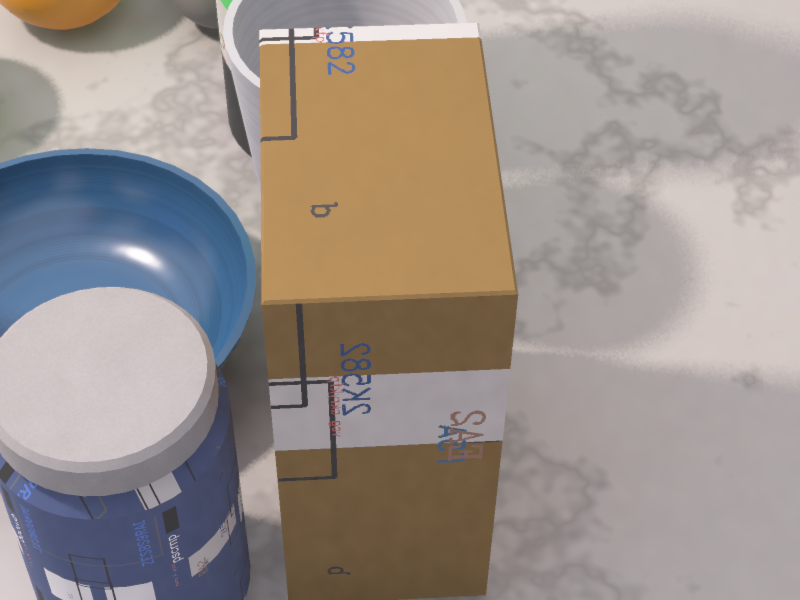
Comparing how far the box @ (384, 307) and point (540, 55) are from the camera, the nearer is the box @ (384, 307).
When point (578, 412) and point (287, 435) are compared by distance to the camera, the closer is point (287, 435).
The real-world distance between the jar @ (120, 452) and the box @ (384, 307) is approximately eight centimetres.
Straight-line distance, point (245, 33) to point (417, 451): seventeen centimetres.
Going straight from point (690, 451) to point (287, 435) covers seventeen centimetres.
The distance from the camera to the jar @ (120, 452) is forty centimetres.
